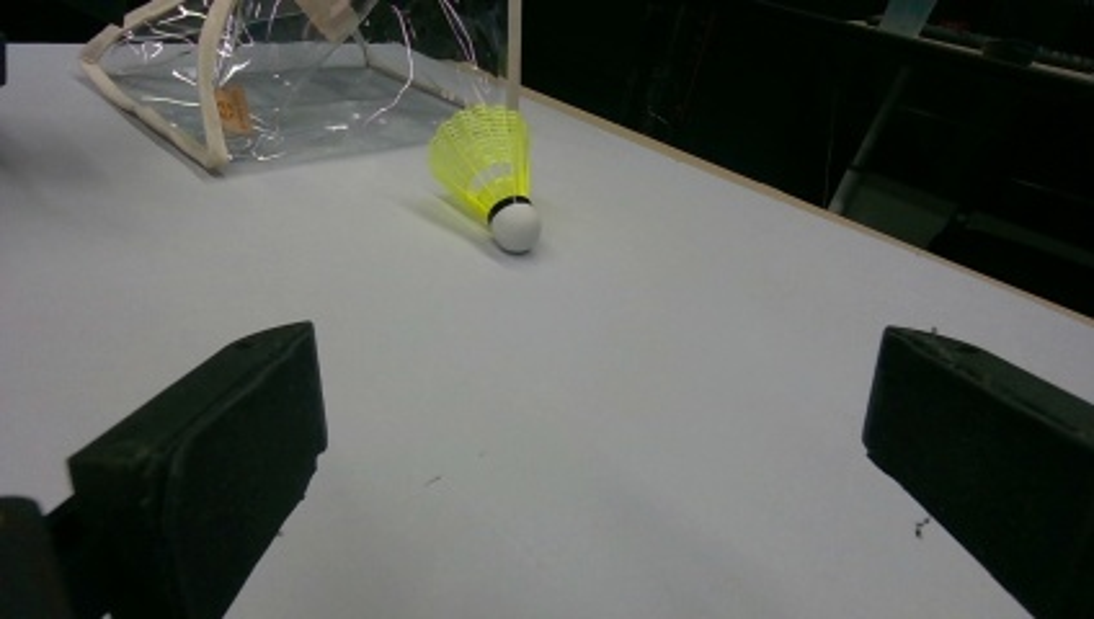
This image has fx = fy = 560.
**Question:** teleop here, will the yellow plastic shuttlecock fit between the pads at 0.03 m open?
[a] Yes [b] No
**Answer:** b

